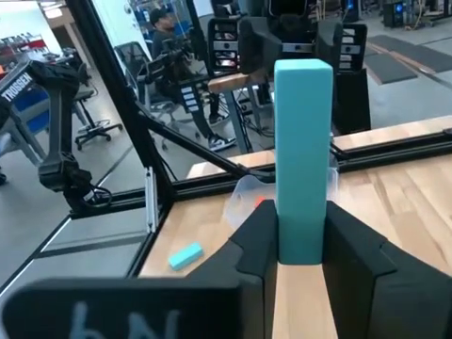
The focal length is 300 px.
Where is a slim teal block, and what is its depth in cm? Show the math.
Pixel: (302, 75)
Endpoints: (276, 161), (328, 162)
Size in pixels = √((328 - 276)² + (162 - 161)²) = 52 px
Actual size ≈ 1.5 cm
Depth = focal length · actual size / size in pixels = 300 · 1.5 / 52 = 8.7 cm
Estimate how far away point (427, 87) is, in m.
3.254
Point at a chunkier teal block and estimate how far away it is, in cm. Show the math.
Pixel: (184, 258)
Endpoints: (170, 266), (201, 248)
Size in pixels = √((201 - 170)² + (266 - 248)²) = 36 px
Actual size ≈ 6.2 cm
Depth = focal length · actual size / size in pixels = 300 · 6.2 / 36 = 51.7 cm
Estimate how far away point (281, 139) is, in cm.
8.5
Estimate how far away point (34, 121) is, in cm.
343.9
